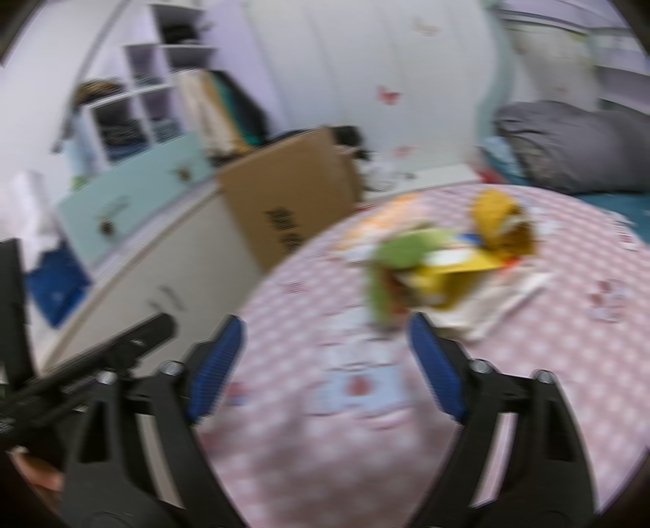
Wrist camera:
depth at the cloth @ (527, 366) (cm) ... 12.6
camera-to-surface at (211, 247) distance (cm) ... 91.7
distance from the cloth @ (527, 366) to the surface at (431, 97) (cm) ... 145.3
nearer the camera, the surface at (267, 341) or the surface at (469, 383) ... surface at (469, 383)
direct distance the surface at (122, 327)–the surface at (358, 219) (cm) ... 70.7
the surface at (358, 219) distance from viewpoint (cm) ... 41.3
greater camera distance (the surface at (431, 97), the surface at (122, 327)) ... surface at (431, 97)
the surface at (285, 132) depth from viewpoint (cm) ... 139.6
